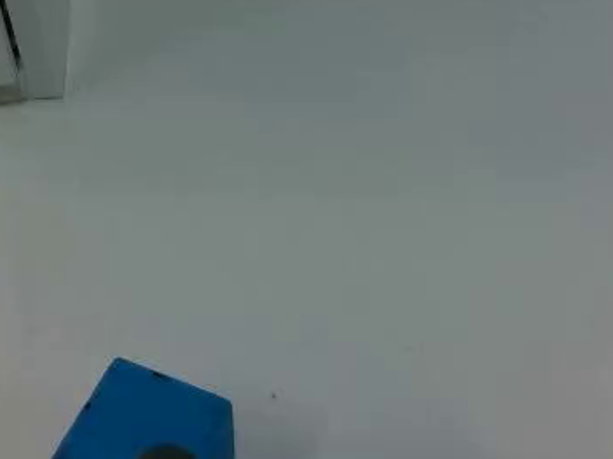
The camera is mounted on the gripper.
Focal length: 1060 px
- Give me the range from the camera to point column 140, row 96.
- 562 millimetres, roughly.
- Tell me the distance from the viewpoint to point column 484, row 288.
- About 482 millimetres.
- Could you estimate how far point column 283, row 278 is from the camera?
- 486 millimetres from the camera.
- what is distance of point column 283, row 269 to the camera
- Looks like 489 millimetres.
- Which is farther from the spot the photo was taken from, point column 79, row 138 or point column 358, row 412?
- Point column 79, row 138, I'd say.
